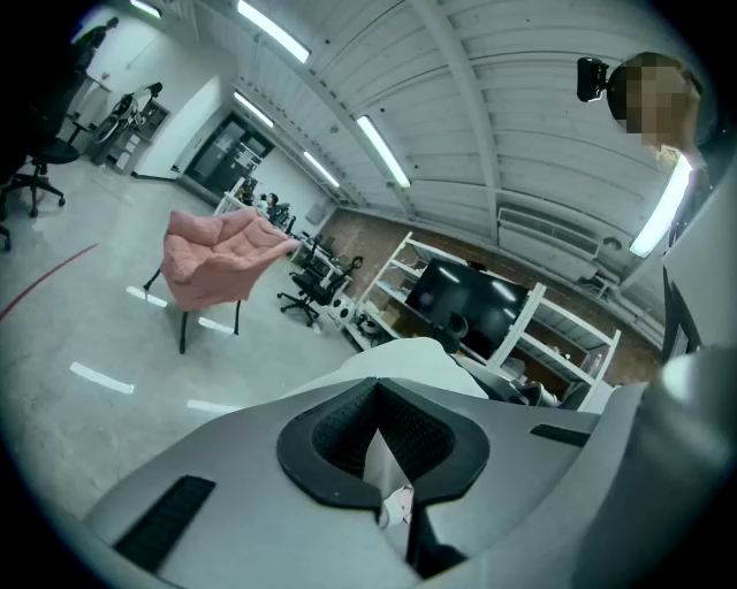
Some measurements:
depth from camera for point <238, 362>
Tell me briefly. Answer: Maybe 0.96 m.
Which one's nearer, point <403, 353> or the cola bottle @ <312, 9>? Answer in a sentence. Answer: I can't tell, because I don't see any cola bottle.
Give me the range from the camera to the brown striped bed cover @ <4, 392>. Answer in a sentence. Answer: I'd need a view that shows the brown striped bed cover, and this one doesn't.
